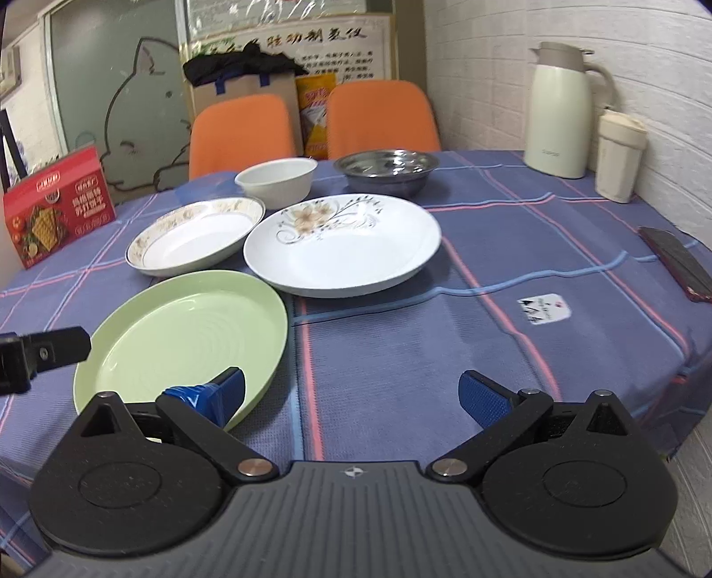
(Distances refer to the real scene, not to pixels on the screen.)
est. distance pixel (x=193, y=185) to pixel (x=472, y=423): 19.7 inches
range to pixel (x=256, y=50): 42.1 inches
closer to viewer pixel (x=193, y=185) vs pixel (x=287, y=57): pixel (x=193, y=185)
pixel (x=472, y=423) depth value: 6.6 inches
